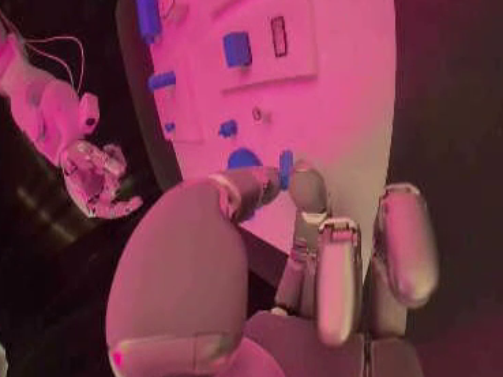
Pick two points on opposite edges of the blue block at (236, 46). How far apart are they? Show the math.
Actual span: about 2.3 cm
Edge pixels: (234, 33), (240, 65)
Span in pixels = sqrt((240 - 234)^2 + (65 - 33)^2) = 33 px
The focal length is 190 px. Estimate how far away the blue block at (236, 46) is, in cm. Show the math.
Distance from the camera = focal length * actual span / span in pixels = 190 * 2.3 / 33 = 13.2 cm
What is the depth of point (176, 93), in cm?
24.1
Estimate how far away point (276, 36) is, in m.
0.11
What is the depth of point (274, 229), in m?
0.23
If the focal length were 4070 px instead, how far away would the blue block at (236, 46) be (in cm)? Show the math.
Distance from the camera = focal length * actual span / span in pixels = 4070 * 2.3 / 33 = 283.7 cm
